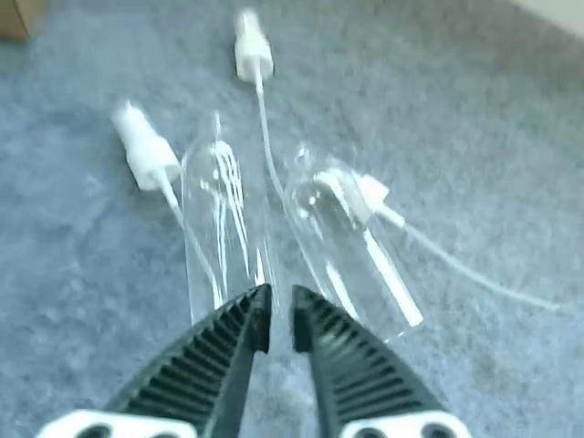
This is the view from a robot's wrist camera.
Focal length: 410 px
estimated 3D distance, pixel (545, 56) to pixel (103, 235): 0.383 m.
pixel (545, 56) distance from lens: 0.364 m.
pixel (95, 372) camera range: 0.177 m.
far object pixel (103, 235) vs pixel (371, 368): Pixel (103, 235).
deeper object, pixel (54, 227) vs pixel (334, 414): Pixel (54, 227).
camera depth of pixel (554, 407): 0.223 m.
